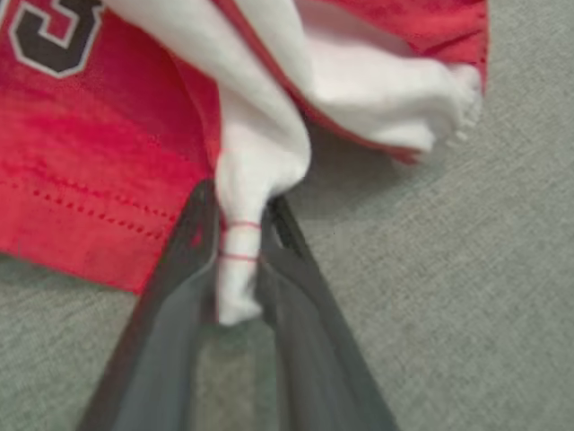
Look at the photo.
distance camera point (447, 215)
Answer in cm. Round it. -> 13 cm
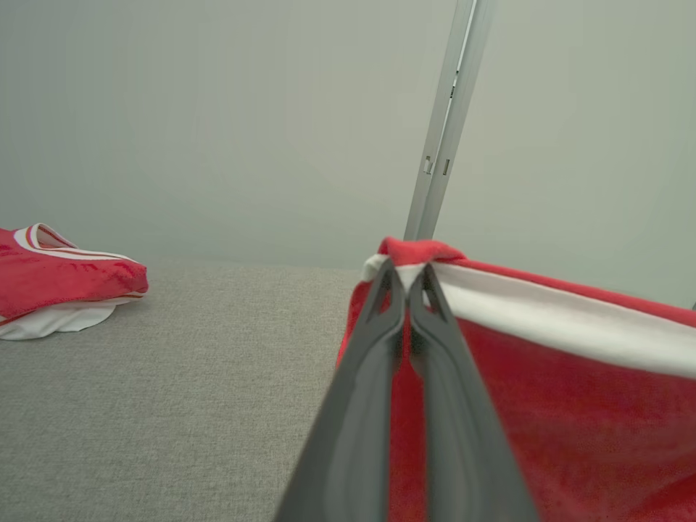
distance camera point (160, 136)
Answer in cm. Round it. -> 66 cm
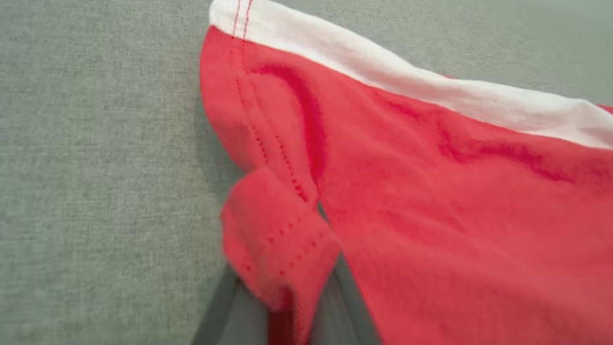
distance camera point (22, 303)
Answer in cm. Round it. -> 8 cm
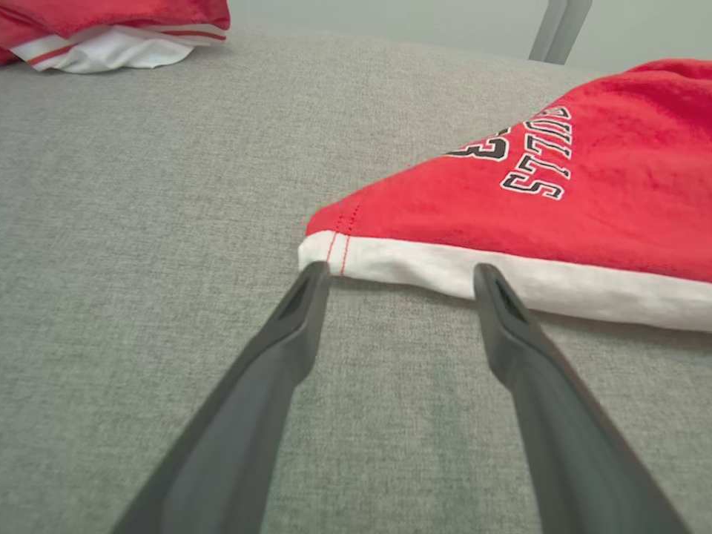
distance camera point (432, 91)
Answer in cm. Round it. -> 25 cm
